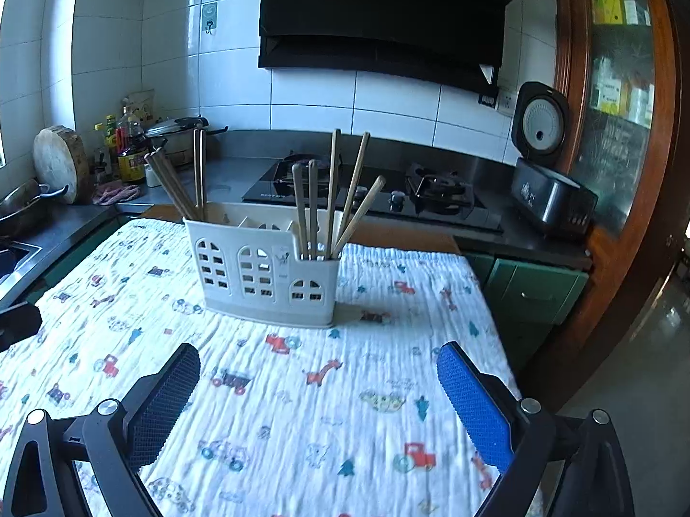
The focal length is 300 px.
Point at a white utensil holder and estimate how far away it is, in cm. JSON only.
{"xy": [251, 271], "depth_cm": 35.2}
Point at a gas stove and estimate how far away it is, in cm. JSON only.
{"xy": [422, 193], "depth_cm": 86.4}
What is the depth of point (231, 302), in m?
0.392
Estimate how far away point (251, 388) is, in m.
0.305
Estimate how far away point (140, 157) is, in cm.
87.4
